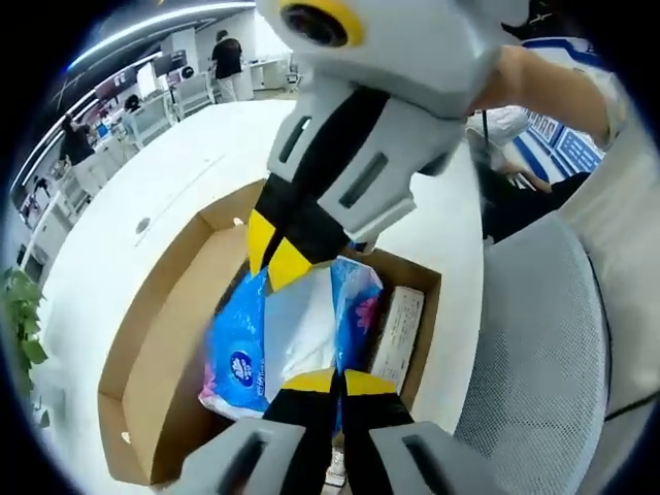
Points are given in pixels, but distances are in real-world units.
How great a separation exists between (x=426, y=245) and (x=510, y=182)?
99.2 cm

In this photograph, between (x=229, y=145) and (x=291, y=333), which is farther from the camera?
(x=229, y=145)

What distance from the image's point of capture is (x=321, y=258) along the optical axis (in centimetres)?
9.7

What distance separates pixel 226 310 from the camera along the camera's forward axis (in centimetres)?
11.5

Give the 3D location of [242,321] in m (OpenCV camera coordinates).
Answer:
(-0.054, 0.029, 0.109)

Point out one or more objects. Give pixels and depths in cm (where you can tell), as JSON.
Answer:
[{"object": "white carton", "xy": [397, 332], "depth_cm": 16.6}, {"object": "open box", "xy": [155, 351]}, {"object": "white desk", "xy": [124, 206]}, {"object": "tissue pack", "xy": [299, 335], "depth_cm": 12.2}, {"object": "grey chair", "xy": [547, 351]}]

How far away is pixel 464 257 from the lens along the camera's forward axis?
0.290 metres

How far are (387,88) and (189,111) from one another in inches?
124.34

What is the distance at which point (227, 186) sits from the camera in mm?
344

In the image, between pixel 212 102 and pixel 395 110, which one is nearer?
pixel 395 110

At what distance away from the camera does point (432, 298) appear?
16.7 centimetres

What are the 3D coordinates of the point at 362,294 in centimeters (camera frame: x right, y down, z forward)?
(1.4, 1.6, 13.3)

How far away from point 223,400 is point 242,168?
1.354 ft

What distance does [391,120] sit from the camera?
68 millimetres

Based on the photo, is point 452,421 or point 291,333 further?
point 452,421

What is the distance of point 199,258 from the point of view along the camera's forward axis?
238 mm

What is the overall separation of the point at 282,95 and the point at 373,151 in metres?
4.102

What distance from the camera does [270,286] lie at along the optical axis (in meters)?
0.117
